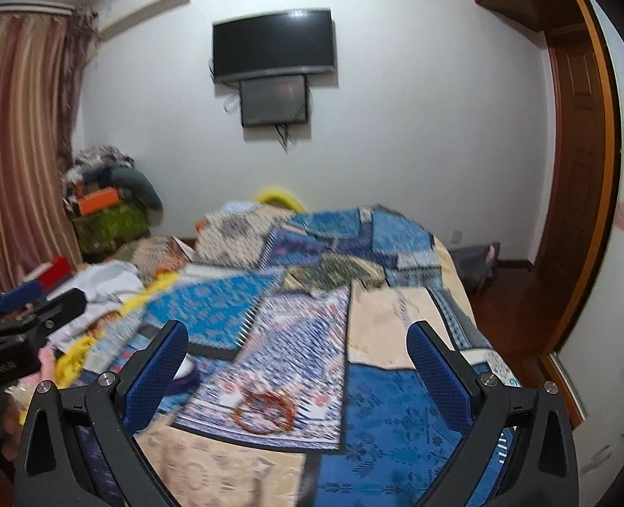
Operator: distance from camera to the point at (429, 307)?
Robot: 426 mm.
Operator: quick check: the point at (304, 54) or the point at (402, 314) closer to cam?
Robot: The point at (402, 314).
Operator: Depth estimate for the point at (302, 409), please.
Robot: 239 mm.
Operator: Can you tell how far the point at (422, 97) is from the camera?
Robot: 1272 mm.
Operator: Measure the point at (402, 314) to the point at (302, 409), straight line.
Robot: 250 mm.
